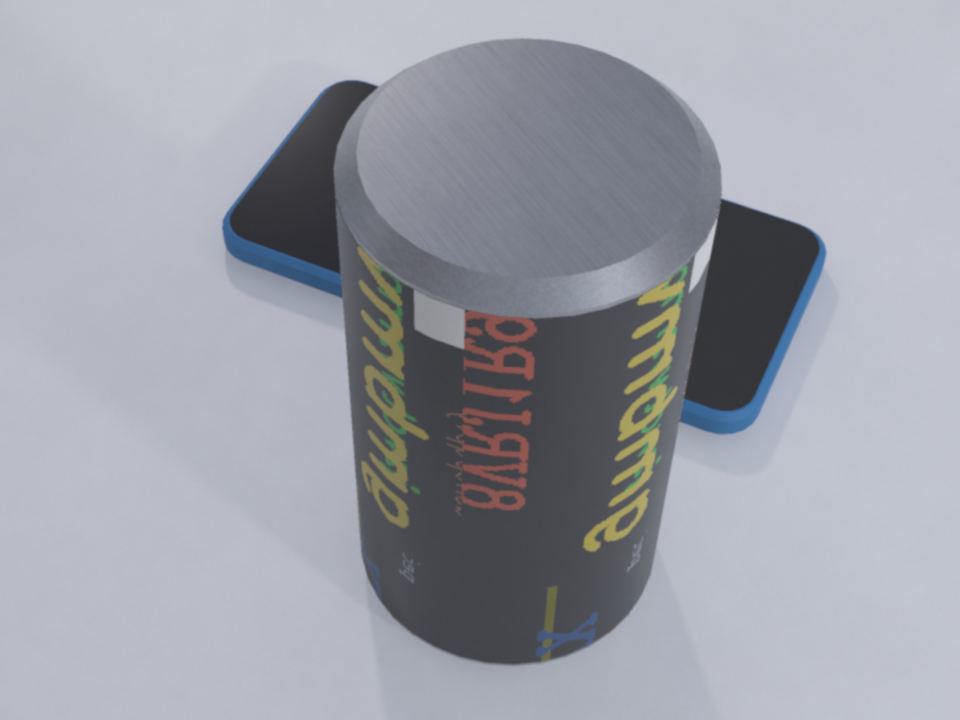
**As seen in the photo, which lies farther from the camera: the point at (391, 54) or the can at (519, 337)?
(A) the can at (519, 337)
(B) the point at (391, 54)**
B

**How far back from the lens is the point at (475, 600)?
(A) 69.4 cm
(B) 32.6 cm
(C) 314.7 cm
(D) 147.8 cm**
B

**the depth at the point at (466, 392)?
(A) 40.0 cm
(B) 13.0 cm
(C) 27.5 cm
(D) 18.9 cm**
C

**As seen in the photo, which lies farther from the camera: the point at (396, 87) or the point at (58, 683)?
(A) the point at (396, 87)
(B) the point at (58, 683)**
B

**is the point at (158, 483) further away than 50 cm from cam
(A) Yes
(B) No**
B

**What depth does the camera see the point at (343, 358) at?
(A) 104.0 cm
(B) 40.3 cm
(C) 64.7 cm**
B

